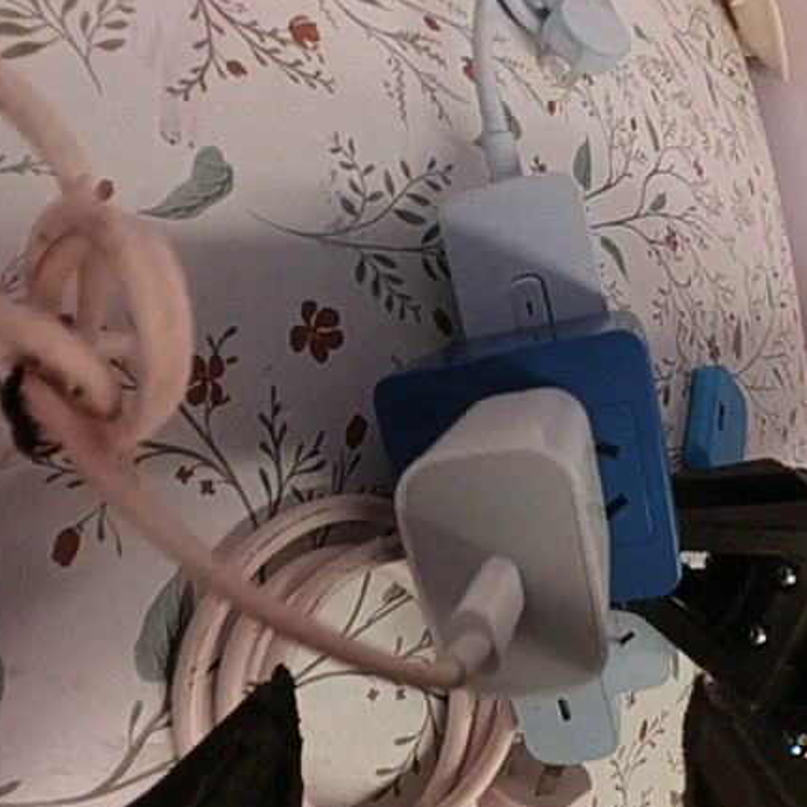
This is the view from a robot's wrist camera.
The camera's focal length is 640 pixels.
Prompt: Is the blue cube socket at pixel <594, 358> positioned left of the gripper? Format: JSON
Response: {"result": false}

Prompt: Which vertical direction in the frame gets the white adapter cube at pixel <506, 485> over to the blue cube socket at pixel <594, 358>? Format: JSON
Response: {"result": "up"}

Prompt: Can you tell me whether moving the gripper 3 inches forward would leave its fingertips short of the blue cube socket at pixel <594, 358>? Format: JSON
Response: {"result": false}

